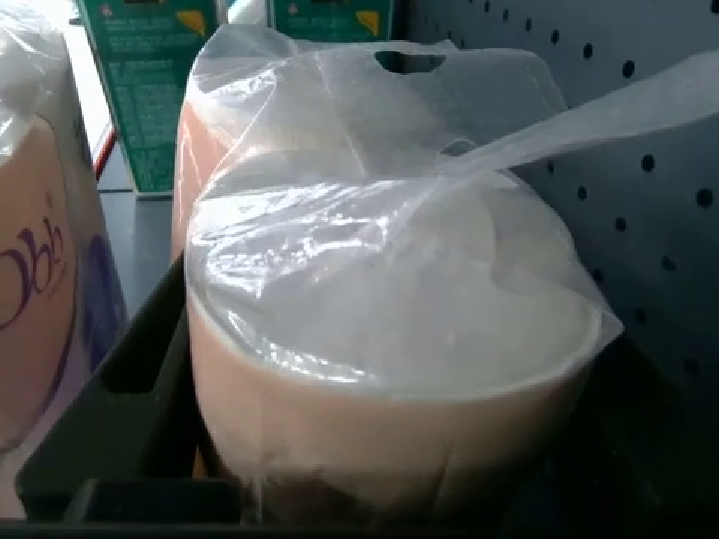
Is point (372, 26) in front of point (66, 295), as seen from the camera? no
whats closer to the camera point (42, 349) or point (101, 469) point (101, 469)
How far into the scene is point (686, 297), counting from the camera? 179 mm
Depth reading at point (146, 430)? 75 mm
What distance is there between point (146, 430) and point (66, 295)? 99 mm
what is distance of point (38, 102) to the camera 146 mm
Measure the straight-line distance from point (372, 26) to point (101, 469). 415 mm
